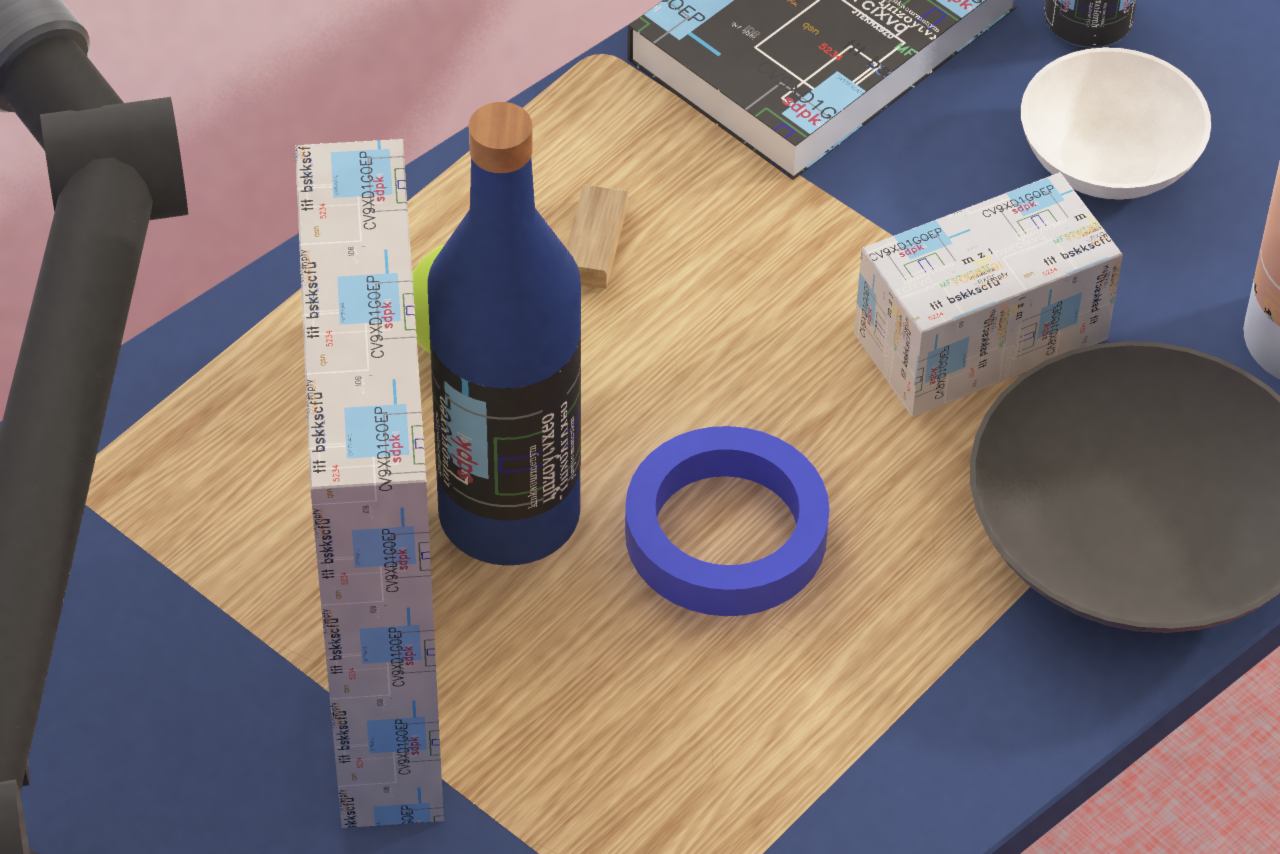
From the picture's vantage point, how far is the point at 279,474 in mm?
2018

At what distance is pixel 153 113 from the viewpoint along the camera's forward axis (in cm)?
183.4

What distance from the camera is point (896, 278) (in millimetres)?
2012

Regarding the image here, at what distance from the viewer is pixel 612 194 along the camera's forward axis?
2124mm

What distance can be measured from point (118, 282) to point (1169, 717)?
23.10 inches

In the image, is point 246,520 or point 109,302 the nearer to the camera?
point 109,302

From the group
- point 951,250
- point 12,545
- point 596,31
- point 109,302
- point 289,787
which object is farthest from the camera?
point 596,31

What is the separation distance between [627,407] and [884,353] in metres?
0.143

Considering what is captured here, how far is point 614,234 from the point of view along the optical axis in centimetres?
210.6

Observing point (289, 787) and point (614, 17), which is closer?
point (289, 787)

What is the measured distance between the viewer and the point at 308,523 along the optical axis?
6.557 ft

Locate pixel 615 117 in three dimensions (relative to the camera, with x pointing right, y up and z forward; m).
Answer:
(-0.014, 0.179, 2.181)

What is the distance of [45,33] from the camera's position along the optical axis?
186.0 cm

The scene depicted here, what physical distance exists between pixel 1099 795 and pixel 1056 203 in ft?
2.779

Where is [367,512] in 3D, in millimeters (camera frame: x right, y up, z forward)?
(-121, -38, 1677)

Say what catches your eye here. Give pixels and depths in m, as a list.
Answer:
- bottle [505, 359]: 1.847 m

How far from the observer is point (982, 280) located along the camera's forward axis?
2.012 m

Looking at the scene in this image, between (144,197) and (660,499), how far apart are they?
13.44 inches
